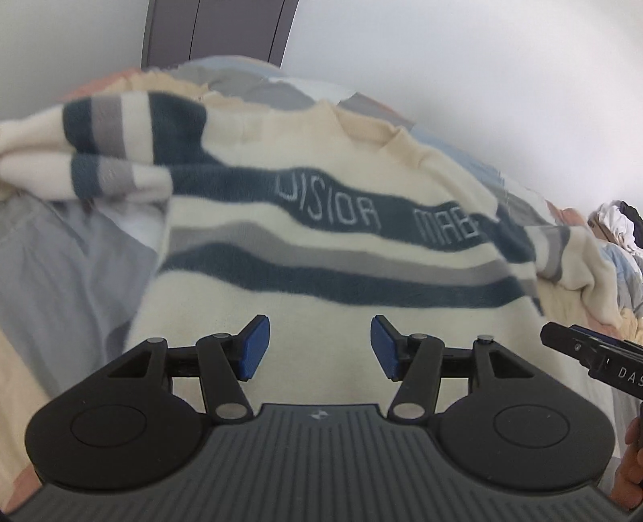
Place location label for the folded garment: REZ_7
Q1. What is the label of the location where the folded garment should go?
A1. REZ_7

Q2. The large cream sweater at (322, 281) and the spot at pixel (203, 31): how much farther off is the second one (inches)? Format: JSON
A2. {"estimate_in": 37.6}

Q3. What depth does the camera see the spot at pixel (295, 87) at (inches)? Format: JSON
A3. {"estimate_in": 26.6}

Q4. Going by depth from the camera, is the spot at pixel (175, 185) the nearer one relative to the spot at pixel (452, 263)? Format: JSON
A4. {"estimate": true}

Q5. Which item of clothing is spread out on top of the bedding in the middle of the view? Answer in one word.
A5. Sweater

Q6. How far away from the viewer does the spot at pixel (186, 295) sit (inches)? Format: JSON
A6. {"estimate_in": 7.5}

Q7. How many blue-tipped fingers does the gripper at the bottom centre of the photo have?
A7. Two fingers

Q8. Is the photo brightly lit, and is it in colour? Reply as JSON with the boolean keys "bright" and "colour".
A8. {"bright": true, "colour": true}

